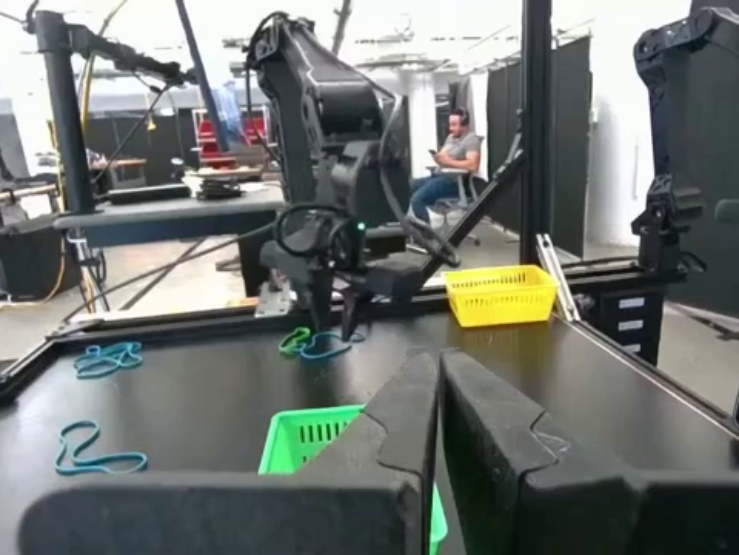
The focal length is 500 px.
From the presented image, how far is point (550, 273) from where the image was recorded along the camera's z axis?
29.85 inches

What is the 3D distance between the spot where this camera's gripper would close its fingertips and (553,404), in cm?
42.6

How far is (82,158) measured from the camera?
3.304ft

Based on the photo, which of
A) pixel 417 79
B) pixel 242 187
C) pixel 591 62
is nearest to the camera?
pixel 242 187

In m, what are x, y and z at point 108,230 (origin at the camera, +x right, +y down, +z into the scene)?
(-0.562, -0.101, 1.099)

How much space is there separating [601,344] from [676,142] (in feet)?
1.228

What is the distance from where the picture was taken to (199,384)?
0.603 meters

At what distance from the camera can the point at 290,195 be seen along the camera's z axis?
0.725 metres

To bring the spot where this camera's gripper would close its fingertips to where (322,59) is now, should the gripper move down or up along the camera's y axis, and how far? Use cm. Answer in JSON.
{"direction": "up", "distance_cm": 25.5}

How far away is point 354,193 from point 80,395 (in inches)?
16.37

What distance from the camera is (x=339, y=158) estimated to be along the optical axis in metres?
0.486

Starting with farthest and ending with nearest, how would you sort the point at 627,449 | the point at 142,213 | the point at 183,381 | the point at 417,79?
the point at 417,79 → the point at 142,213 → the point at 183,381 → the point at 627,449

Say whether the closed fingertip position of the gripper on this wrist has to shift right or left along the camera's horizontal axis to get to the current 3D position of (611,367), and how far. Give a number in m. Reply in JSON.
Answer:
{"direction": "right", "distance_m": 0.261}

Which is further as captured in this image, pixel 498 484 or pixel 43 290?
pixel 43 290

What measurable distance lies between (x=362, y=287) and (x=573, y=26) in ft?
12.730

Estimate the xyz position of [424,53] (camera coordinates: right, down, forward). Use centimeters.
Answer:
(46.7, -190.4, 422.9)

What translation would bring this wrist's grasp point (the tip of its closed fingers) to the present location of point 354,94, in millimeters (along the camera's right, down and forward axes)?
(-29, -200, 384)

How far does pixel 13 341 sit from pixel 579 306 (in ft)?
11.479

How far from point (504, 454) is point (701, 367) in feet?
8.182

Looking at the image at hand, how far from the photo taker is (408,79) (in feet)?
14.126

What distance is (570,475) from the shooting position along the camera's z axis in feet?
0.177

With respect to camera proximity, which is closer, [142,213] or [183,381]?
[183,381]

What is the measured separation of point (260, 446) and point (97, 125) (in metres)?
4.127

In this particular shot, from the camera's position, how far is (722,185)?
2288mm

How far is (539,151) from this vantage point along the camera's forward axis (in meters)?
0.757

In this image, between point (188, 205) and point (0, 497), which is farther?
point (188, 205)

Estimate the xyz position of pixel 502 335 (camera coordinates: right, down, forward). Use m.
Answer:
(0.180, 0.078, 0.666)
